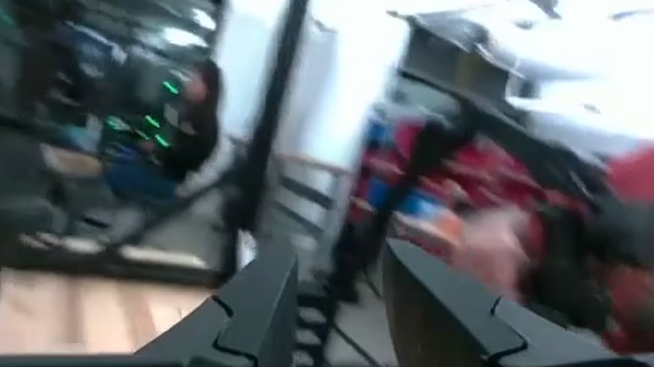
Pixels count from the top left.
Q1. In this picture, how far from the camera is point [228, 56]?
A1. It's 4.42 metres away.

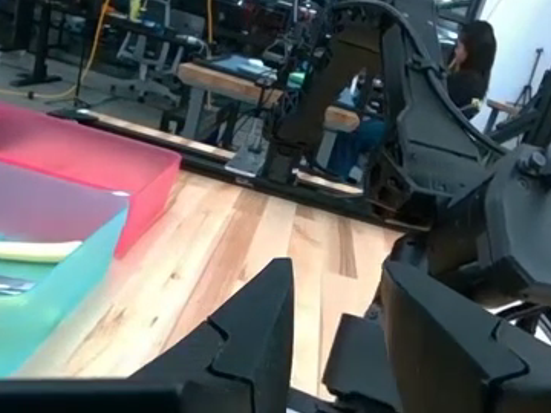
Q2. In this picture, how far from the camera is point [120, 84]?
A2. It's 4.12 metres away.

